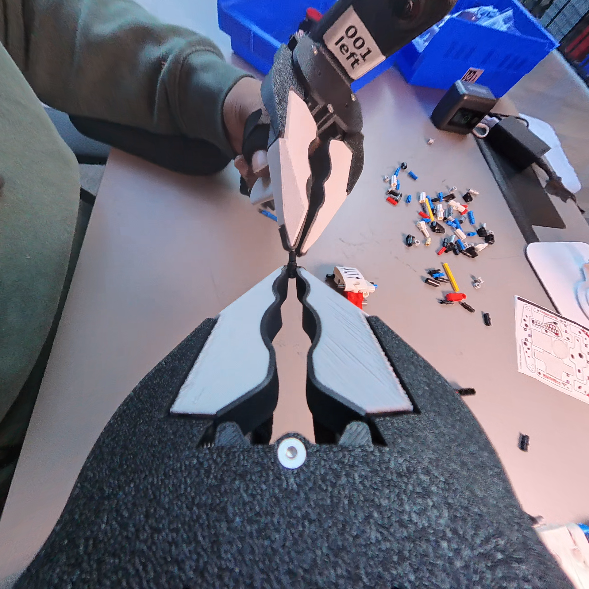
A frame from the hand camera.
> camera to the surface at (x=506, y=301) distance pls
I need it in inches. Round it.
Approx. 13 in
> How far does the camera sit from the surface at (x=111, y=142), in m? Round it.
Approx. 0.27 m
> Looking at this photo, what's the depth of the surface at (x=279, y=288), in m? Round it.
Approx. 0.12 m
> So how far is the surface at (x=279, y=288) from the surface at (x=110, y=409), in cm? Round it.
Approx. 17 cm
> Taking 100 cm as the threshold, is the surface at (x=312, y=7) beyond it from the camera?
No
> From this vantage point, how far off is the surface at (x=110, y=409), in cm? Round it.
Approx. 19 cm
